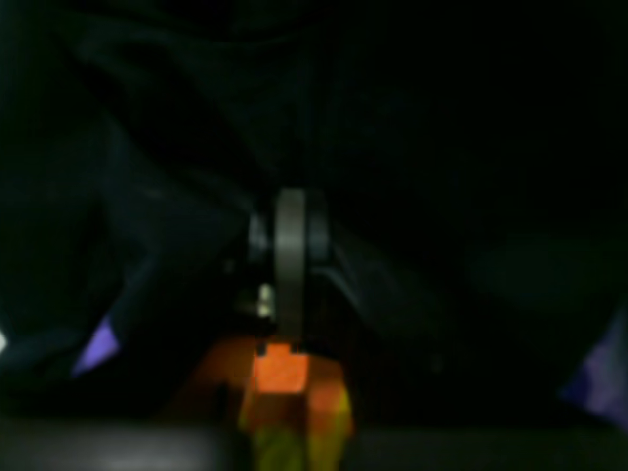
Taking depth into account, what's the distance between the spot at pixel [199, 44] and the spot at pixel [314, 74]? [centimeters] 4.1 centimeters.
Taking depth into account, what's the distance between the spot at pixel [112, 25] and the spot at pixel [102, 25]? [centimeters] 0.3 centimeters.
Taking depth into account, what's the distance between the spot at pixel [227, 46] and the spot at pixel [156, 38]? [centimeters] 2.5 centimeters.
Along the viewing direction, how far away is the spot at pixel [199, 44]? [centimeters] 12.2 centimeters.
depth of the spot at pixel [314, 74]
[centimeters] 12.4 centimeters.
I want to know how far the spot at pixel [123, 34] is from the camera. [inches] 4.8 inches.
